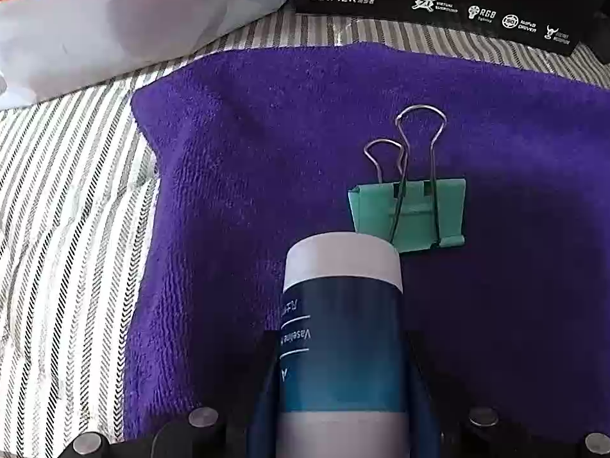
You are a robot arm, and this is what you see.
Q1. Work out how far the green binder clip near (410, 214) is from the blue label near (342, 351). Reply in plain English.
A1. roughly 6.4 centimetres

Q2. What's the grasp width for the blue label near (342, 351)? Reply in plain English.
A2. About 3.2 centimetres across.

